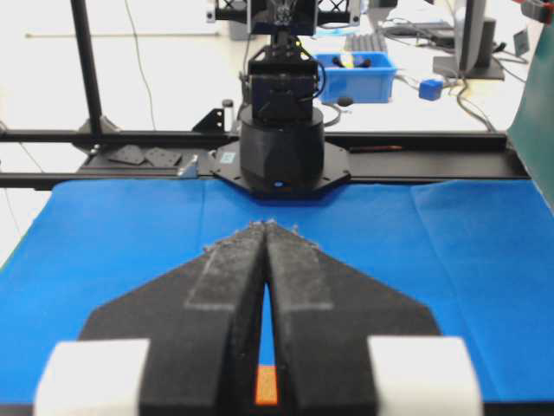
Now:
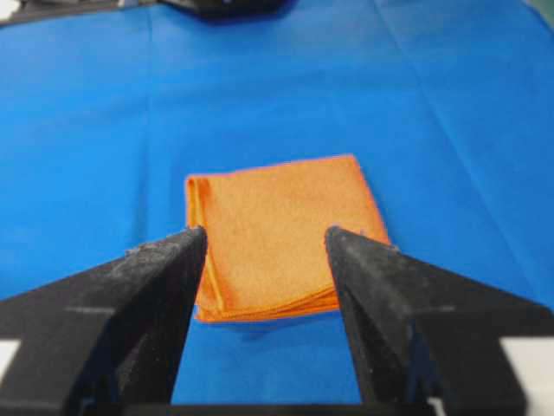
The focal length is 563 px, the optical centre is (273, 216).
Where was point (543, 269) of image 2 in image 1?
out of view
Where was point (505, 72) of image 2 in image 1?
[535, 291]
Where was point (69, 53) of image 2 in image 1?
[127, 213]
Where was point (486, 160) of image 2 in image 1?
[517, 384]
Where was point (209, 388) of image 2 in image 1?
out of view
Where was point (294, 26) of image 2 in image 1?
[337, 216]
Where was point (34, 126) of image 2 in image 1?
[84, 284]
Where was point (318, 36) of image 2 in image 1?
[358, 229]
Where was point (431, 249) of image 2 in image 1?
out of view
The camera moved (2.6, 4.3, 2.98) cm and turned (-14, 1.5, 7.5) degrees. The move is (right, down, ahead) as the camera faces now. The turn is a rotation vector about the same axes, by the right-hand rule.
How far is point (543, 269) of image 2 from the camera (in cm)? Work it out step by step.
Same point in image 1: out of view, so can't triangulate
Depth ≈ 40.0 cm
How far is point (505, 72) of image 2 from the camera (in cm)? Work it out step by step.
Same point in image 1: (535, 291)
Lens distortion: small
Without the rotation = (535, 291) rotated by (14, -1.5, -7.5) degrees = (517, 119)
Parallax in y = 119 − 72 = 47 px
Pixels from centre = 119 − 216 = -97 px
Depth = (focal length × move down − pixels from centre × move ahead) ÷ parallax = (563 × 4.3 − (-97) × 2.98) ÷ 47 = (2420.9 − (-289.06)) ÷ 47 = 2709.96 ÷ 47 = 57.7 cm
